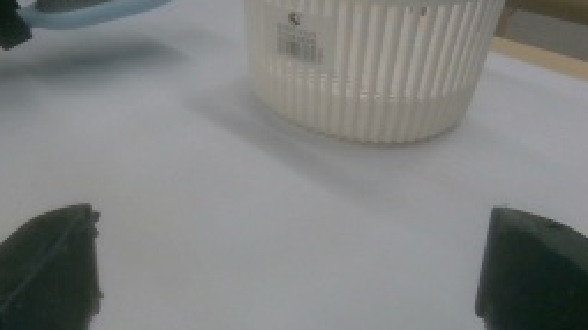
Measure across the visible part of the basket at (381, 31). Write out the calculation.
True span ≈ 13.9 cm
Opposite edges: (247, 33), (492, 33)
Span in the image = 492 - 247 = 245 px
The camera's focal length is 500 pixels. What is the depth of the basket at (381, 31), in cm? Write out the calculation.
Depth = focal length × true span / span in the image = 500 × 13.9 / 245 = 28.4 cm
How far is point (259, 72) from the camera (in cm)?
32.0
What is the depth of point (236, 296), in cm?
21.2
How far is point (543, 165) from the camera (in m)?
0.285
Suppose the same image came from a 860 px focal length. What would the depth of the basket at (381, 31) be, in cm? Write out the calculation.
Depth = focal length × true span / span in the image = 860 × 13.9 / 245 = 48.8 cm
